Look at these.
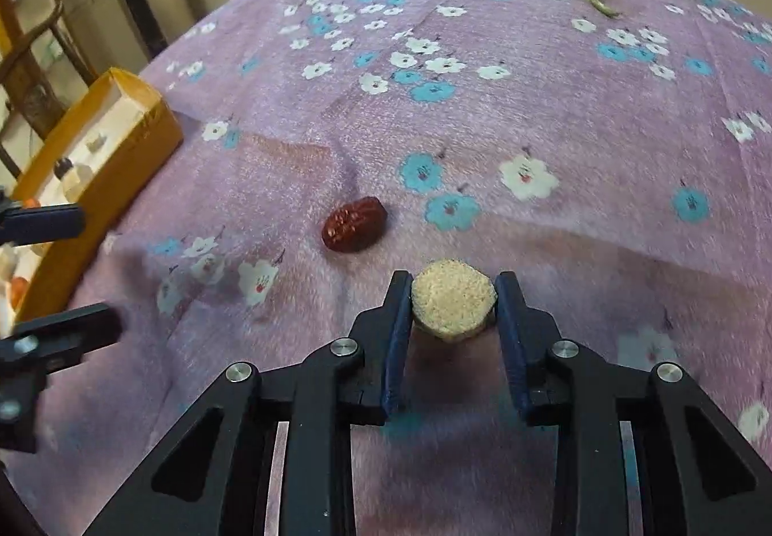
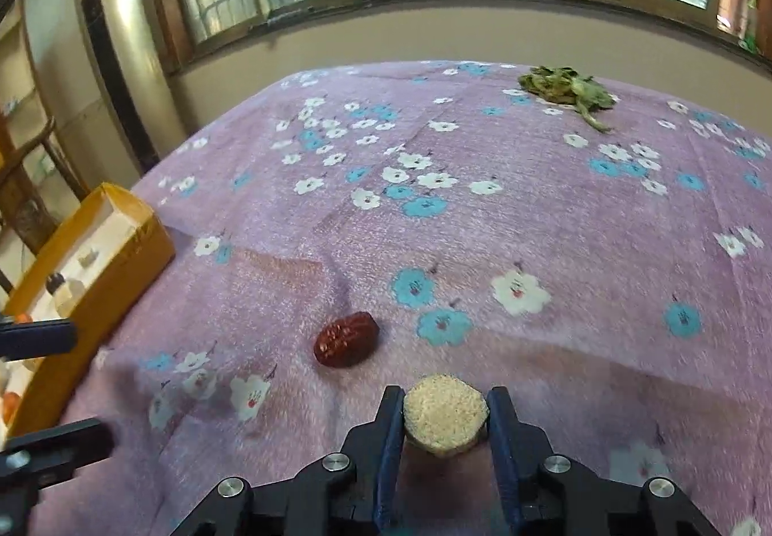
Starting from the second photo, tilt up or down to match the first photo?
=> Down.
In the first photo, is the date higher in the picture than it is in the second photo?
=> Yes.
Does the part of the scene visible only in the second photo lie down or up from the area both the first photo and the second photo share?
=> Up.
